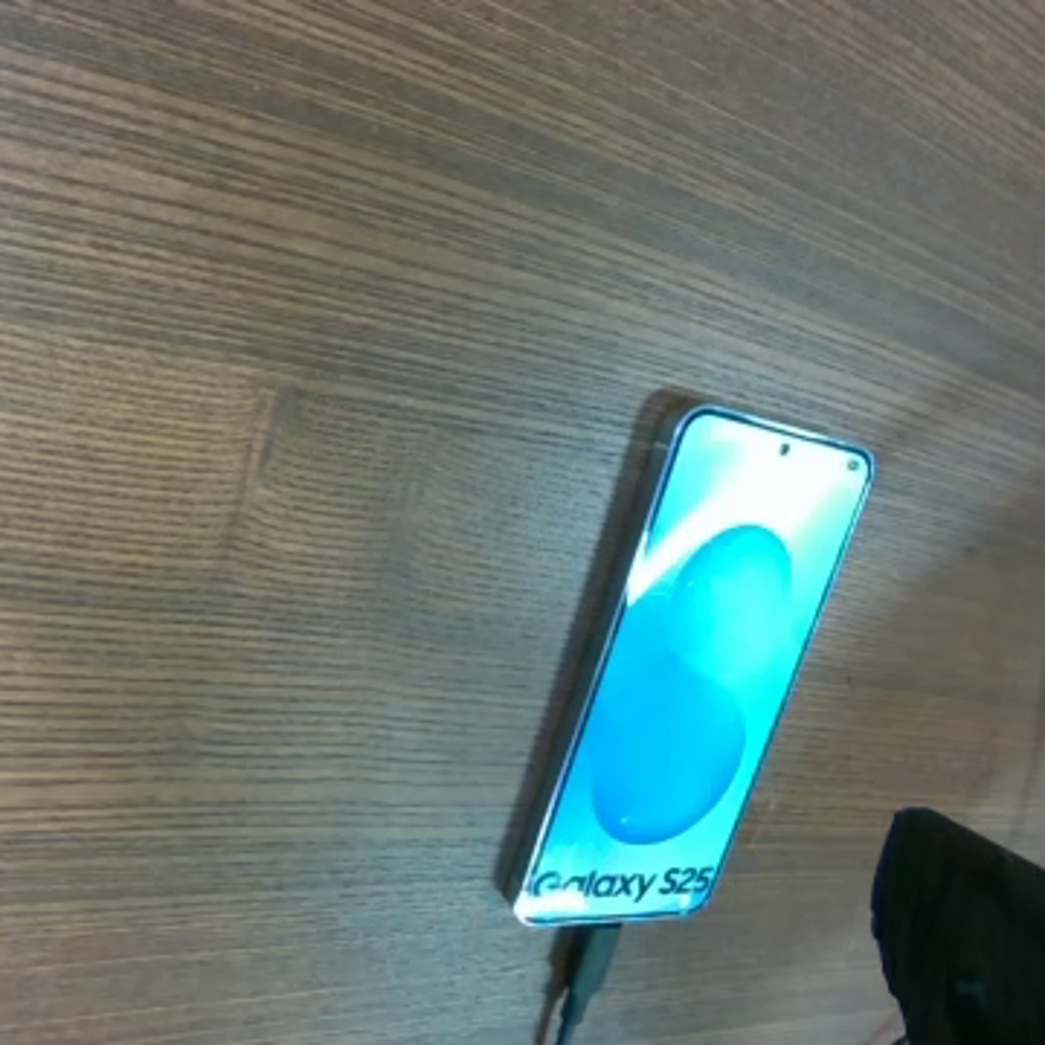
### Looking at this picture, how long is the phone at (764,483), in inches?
5.7 inches

